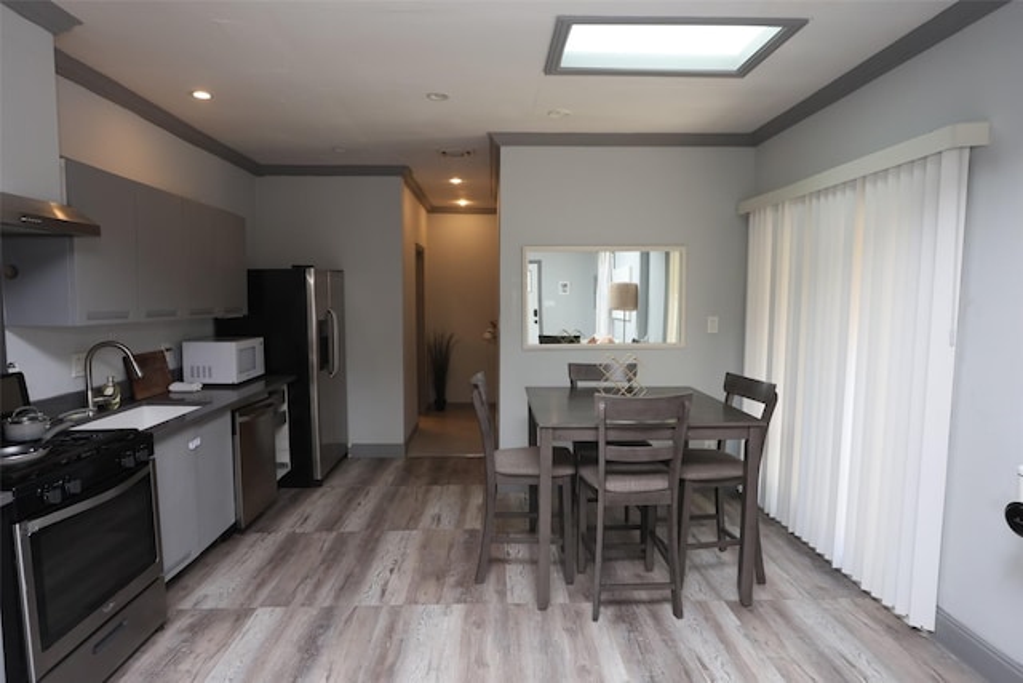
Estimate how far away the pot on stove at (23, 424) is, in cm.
202.3
